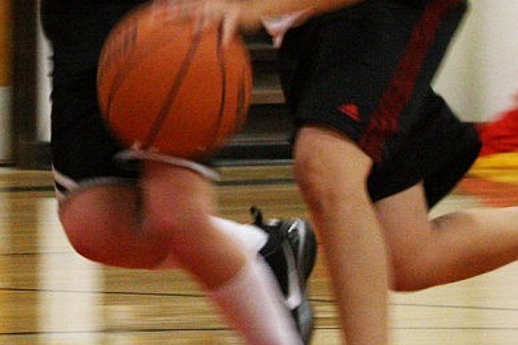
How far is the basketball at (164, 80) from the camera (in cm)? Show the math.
Opposite edges: (165, 0), (165, 160)
Physical size ≈ 23.4 cm
Apparent size = 160 - 0 = 160 px
Focal length ≈ 3620 px
Depth = focal length × physical size / apparent size = 3620 × 23.4 / 160 = 529.4 cm
